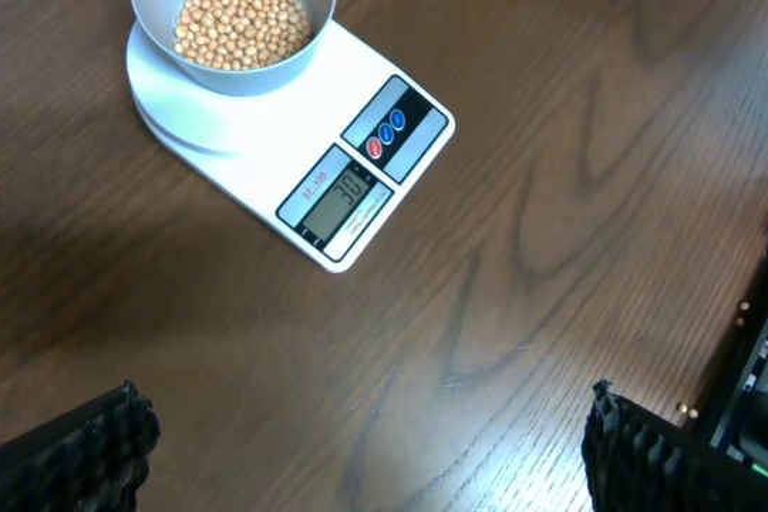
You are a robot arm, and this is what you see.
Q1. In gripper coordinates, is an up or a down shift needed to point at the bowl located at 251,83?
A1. Up.

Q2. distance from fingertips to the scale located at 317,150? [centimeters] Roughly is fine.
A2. 25 cm.

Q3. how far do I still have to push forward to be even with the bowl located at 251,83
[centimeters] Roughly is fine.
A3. 22 cm.

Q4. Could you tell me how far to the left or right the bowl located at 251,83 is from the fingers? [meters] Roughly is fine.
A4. Left: 0.07 m.

